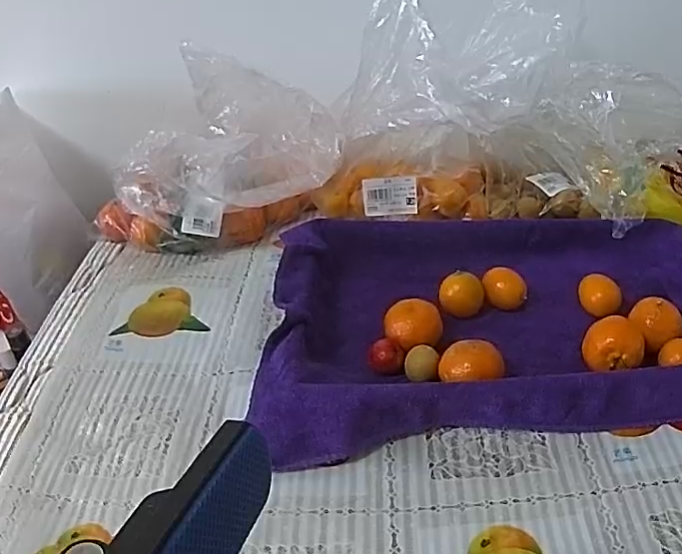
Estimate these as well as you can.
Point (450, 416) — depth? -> 36.8 cm
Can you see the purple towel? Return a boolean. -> true
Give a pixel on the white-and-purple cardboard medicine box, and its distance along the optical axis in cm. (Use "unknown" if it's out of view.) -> unknown
